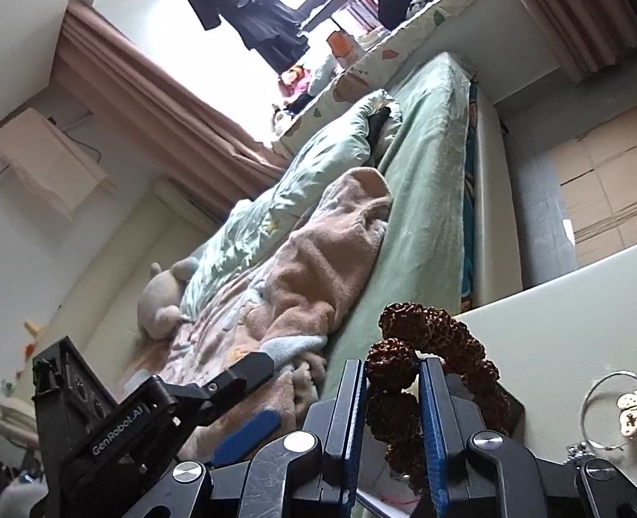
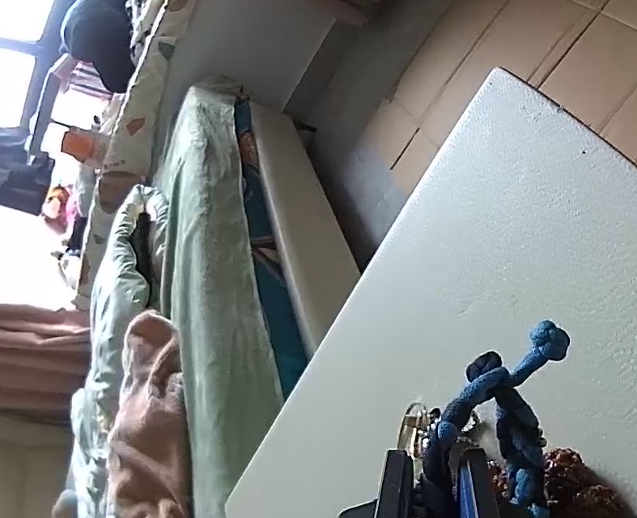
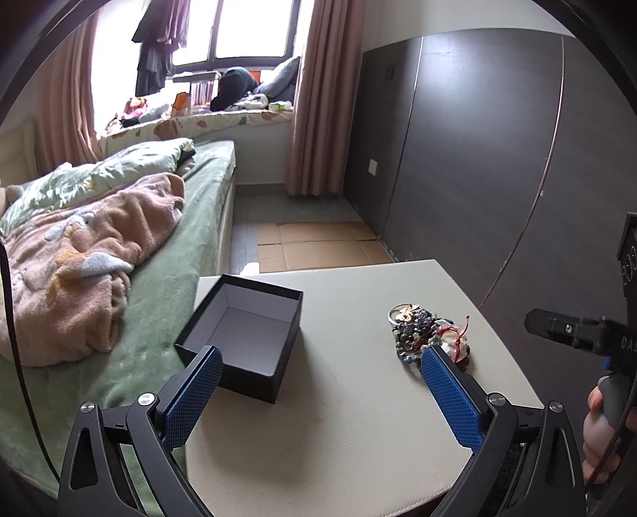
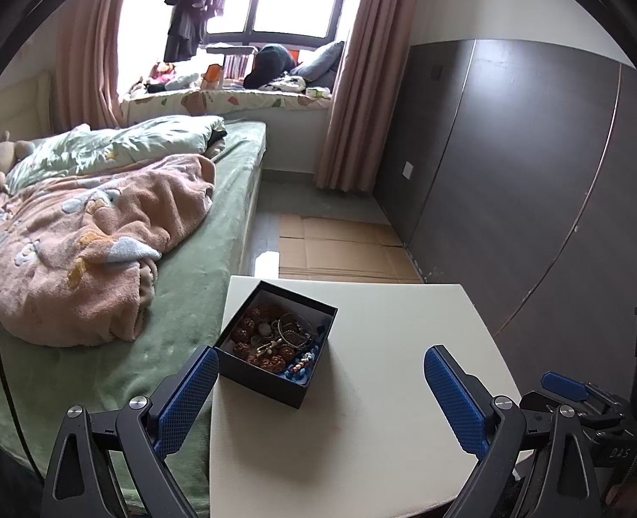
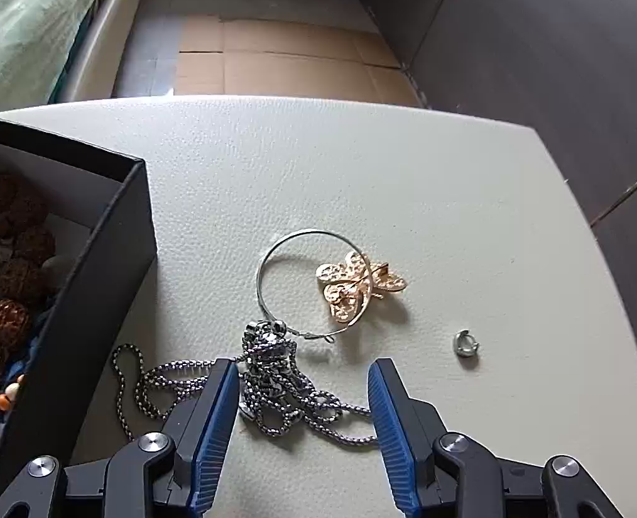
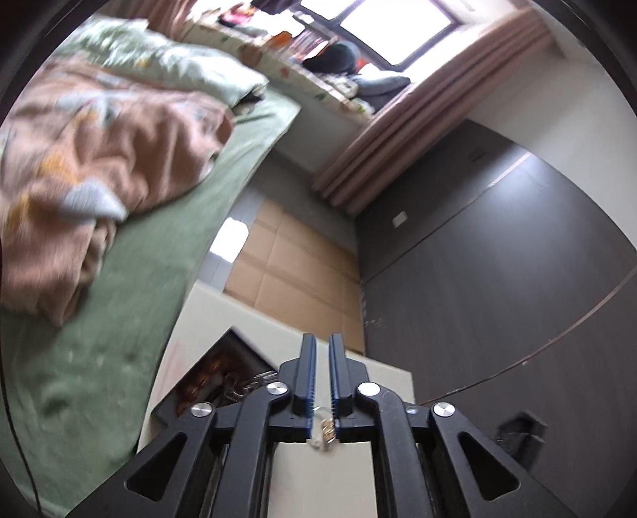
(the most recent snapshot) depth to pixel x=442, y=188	115.2 centimetres.
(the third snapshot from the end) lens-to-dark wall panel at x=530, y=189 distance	59.2 centimetres.
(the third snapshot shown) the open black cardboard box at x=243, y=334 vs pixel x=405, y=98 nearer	The open black cardboard box at x=243, y=334.
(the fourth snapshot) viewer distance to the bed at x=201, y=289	36.9 centimetres.
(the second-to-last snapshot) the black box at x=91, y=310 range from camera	10.4 centimetres.
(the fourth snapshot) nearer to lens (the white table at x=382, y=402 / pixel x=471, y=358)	The white table at x=382, y=402.
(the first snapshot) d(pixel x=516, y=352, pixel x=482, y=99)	130.7 centimetres.
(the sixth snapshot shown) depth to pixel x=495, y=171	87.4 centimetres.
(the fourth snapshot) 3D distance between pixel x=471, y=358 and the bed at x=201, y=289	43.3 centimetres.
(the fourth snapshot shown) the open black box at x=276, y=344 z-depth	29.1 centimetres.
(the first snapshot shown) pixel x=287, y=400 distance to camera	41.1 centimetres.
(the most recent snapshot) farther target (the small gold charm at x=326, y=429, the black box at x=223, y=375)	The small gold charm.
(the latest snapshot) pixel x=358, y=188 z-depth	157.5 centimetres.
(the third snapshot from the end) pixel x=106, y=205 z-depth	36.3 centimetres.
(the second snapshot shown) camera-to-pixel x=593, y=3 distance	71.7 centimetres.
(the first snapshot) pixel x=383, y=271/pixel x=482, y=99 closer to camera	Pixel x=383, y=271.
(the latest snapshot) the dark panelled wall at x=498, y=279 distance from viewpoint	70.4 centimetres.
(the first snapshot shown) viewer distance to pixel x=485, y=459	6.7 centimetres.
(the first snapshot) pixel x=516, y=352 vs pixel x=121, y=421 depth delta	11.7 centimetres.
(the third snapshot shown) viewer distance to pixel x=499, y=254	61.4 centimetres.
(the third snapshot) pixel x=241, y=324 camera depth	29.6 centimetres.
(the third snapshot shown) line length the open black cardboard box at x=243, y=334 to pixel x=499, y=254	74.3 centimetres.
